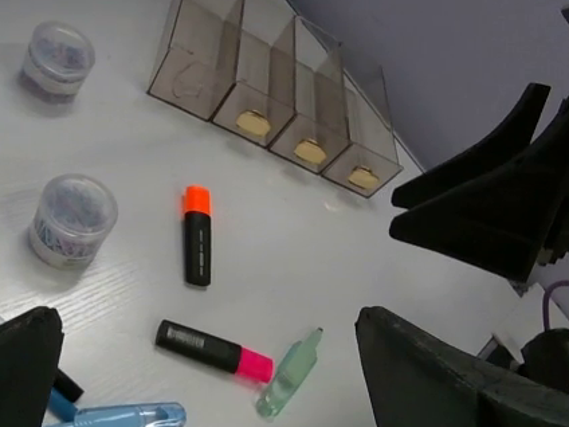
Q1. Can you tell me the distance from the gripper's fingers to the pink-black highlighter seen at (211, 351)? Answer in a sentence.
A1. Measured at the fingertips, my distance to the pink-black highlighter seen at (211, 351) is 11.8 in.

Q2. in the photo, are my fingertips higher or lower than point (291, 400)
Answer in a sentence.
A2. The fingertips are higher in the photo.

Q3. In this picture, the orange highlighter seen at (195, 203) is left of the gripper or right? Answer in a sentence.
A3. To line up with the orange highlighter seen at (195, 203), the gripper must shift left.

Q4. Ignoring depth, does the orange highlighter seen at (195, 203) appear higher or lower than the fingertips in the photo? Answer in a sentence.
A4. The orange highlighter seen at (195, 203) is higher in the photo.

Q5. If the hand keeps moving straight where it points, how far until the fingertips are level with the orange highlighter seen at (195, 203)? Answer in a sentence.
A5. Along the tool axis, the orange highlighter seen at (195, 203) sits beyond the tool tip by 11.3 in.

